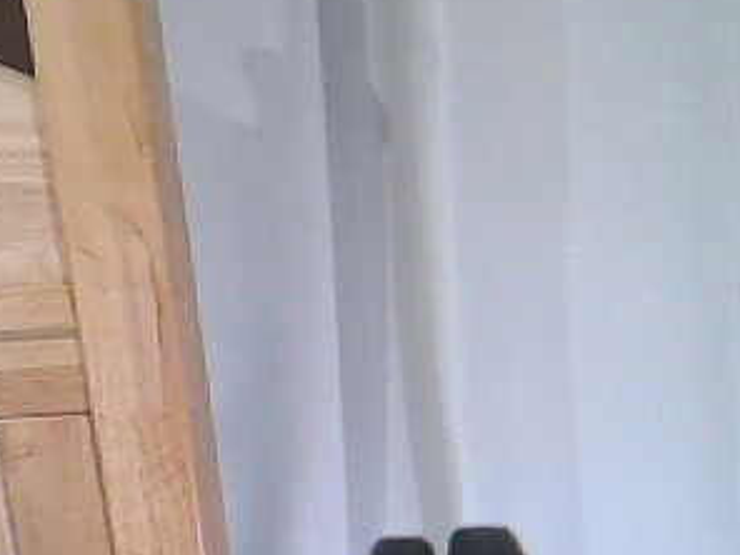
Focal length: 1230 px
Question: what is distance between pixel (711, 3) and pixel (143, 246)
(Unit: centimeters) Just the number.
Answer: 40.9

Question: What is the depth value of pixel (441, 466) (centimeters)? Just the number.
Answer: 92.1

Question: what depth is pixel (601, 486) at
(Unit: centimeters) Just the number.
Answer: 94.6

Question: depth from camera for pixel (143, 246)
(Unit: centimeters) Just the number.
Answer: 72.0

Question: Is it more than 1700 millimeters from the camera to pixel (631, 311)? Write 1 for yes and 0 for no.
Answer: 0

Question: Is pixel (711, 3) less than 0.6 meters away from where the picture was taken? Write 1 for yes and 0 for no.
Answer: 0

